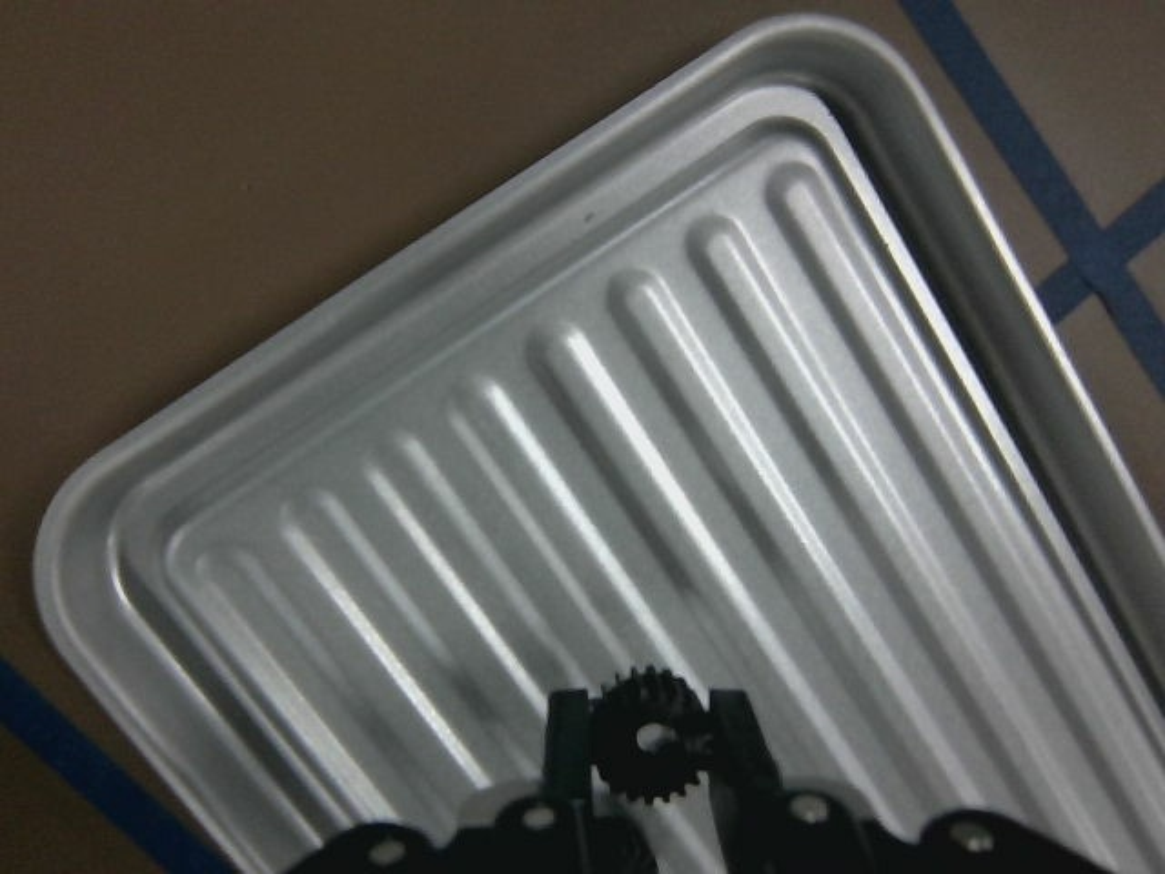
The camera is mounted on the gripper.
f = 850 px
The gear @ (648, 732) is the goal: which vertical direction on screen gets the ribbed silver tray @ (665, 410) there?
down
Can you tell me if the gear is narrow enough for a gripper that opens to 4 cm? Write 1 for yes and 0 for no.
1
